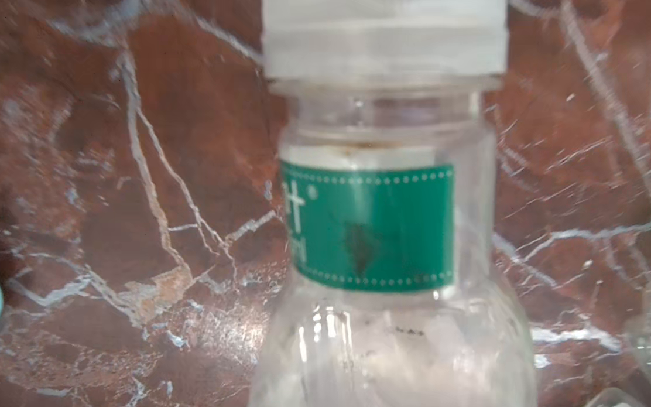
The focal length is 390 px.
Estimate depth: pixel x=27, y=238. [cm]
~19.0 centimetres
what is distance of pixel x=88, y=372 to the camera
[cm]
~20.1 centimetres
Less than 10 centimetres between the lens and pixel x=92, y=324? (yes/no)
no
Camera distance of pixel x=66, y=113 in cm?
~18.2 centimetres
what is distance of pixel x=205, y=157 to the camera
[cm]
~18.5 centimetres
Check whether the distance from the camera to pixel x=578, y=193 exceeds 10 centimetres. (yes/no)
yes
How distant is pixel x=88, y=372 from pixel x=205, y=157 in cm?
~11.1 centimetres
